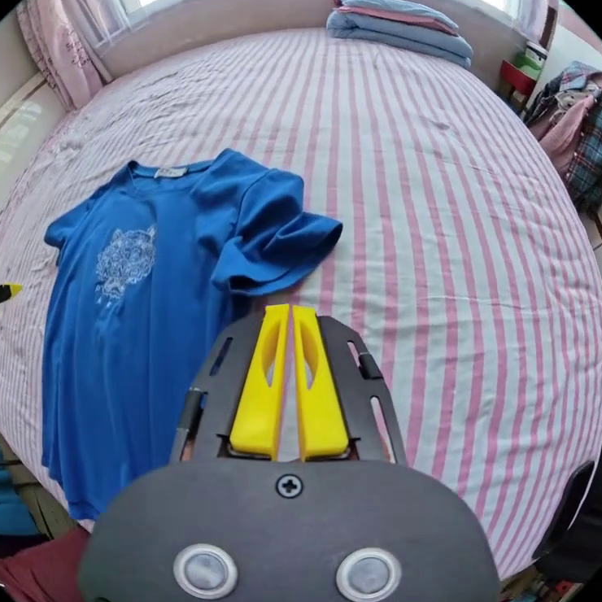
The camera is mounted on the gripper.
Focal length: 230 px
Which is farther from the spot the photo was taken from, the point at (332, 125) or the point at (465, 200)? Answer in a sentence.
For the point at (332, 125) versus the point at (465, 200), the deeper object is the point at (332, 125).
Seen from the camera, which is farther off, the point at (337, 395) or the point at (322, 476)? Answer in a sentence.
Of the point at (337, 395) and the point at (322, 476), the one sitting further away is the point at (337, 395).
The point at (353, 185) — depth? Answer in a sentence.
Relative to the camera, the point at (353, 185) sits at a depth of 27.6 cm.
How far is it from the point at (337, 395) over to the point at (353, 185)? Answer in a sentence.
The point at (337, 395) and the point at (353, 185) are 28.1 cm apart.
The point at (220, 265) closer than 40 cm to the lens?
yes
